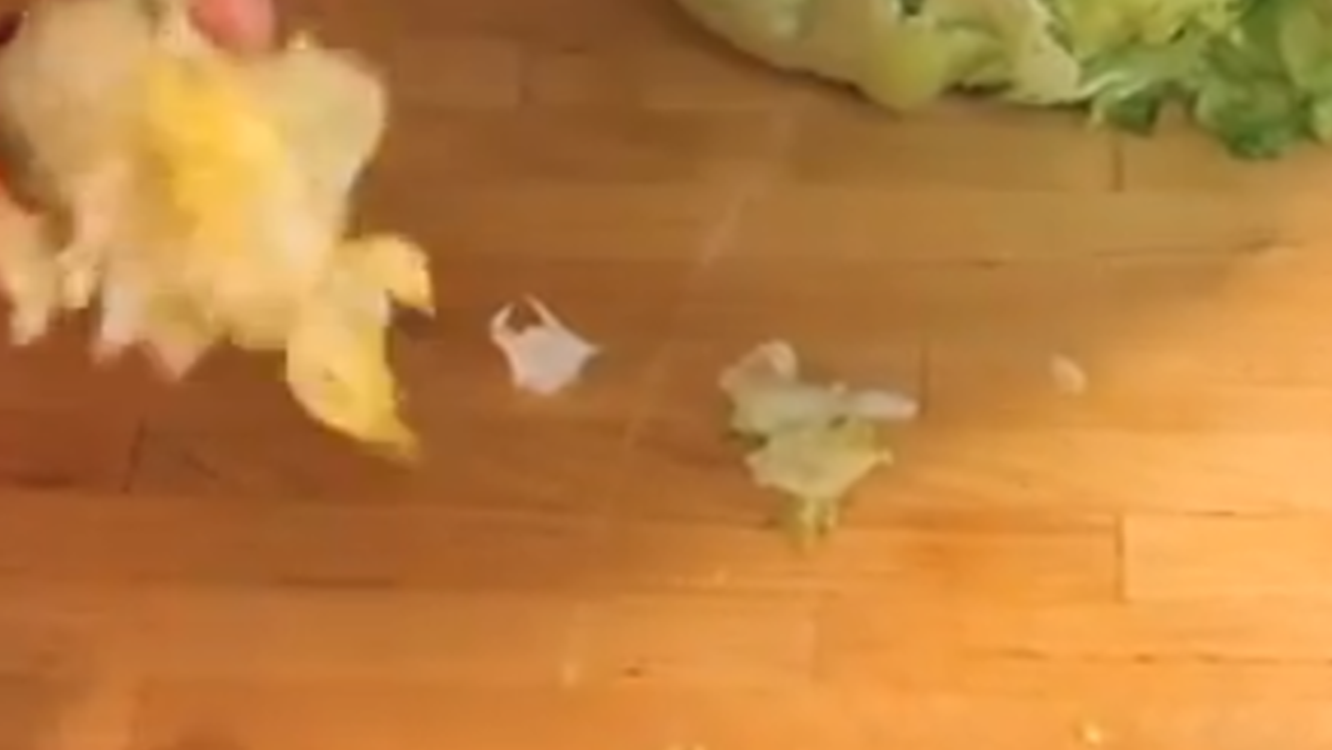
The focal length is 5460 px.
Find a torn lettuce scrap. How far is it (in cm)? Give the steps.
Location: (193, 190)
Opposite edges: (22, 19), (413, 452)
Span in pixels = sqrt((413 - 22)^2 + (452 - 19)^2) = 583 px
True span ≈ 11.0 cm
Depth = focal length * true span / span in pixels = 5460 * 11.0 / 583 = 103.0 cm
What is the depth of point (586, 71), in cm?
116.0
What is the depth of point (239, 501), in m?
1.073
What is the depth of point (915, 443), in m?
1.078
